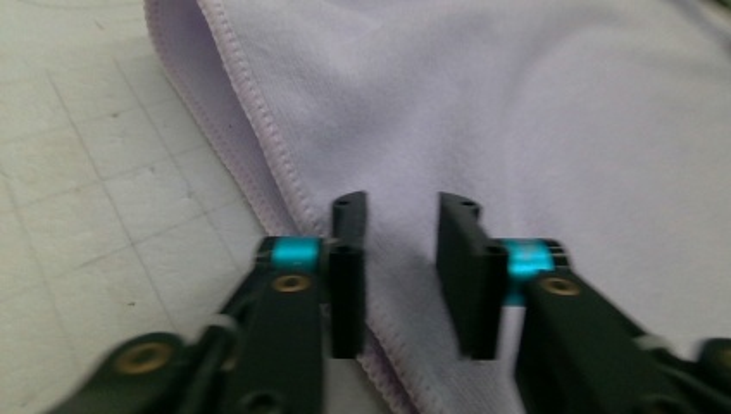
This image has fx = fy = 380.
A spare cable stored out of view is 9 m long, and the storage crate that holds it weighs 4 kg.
[request] How far from the camera would you say the spot at pixel (61, 111) is in centimeters?
[reply] 11.7
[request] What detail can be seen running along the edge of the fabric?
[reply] A row of stitching
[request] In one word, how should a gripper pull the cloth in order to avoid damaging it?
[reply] Gently
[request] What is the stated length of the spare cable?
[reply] The spare cable is 9 m long.
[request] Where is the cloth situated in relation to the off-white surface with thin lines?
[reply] On top of it
[request] Can you estimate how far the hem seen at (269, 133) is from the spot at pixel (57, 352) in centimeters?
[reply] 6.9
[request] How far off is the hem seen at (269, 133) from whoever took this picture in centimeters?
[reply] 9.4
